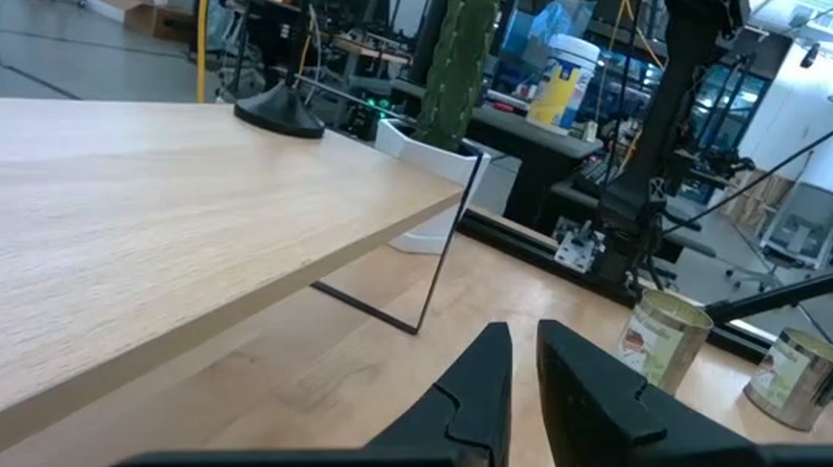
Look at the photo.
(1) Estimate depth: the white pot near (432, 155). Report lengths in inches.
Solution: Approximately 22.5 in.
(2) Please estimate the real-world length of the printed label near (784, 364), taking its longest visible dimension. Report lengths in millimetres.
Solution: About 63 mm.
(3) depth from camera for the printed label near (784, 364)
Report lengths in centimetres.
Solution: I'd say 55.1 cm.
